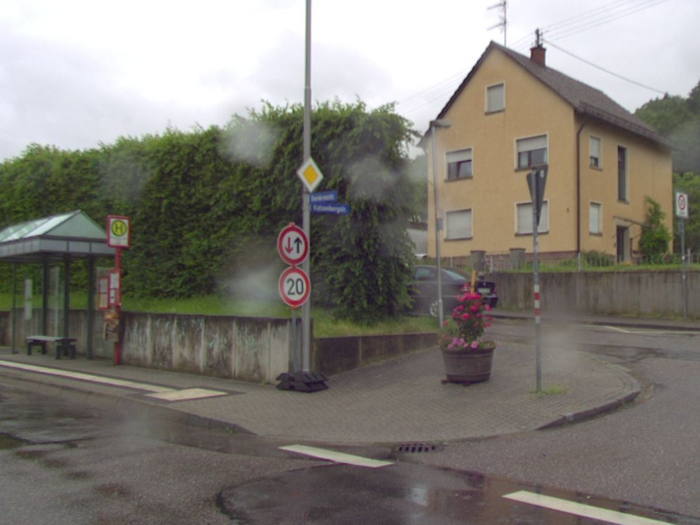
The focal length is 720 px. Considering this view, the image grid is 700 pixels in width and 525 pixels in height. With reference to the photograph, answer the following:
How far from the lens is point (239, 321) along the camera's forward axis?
1238 cm

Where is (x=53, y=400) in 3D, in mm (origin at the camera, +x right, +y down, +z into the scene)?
(-4792, 2203, 12449)

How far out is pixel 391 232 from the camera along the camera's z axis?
13416 millimetres

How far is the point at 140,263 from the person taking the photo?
65.5ft

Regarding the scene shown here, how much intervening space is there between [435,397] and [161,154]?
35.6ft

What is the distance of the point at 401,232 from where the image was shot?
13667 mm

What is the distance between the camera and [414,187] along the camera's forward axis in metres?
13.7

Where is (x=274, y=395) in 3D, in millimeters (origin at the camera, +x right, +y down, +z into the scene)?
(-1087, 1916, 10822)

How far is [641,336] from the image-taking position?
15047 millimetres

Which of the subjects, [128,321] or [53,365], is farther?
[53,365]

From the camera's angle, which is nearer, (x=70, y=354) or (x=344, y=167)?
(x=344, y=167)

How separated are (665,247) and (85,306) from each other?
80.8 ft

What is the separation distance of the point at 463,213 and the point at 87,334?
19.2 metres

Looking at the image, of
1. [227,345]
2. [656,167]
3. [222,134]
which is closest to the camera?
[227,345]

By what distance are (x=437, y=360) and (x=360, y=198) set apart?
311cm

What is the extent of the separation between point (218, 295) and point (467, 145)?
18.7 metres

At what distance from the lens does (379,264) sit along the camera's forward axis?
13248 mm

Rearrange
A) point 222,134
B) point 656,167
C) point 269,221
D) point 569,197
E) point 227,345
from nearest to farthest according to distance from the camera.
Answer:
point 227,345, point 269,221, point 222,134, point 569,197, point 656,167

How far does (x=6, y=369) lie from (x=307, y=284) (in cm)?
799

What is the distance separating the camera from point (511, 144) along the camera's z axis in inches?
1215

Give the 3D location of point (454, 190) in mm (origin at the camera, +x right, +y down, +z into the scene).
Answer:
(4900, -3216, 33123)

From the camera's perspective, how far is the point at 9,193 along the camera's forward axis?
24539 mm

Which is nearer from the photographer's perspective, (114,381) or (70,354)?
(114,381)
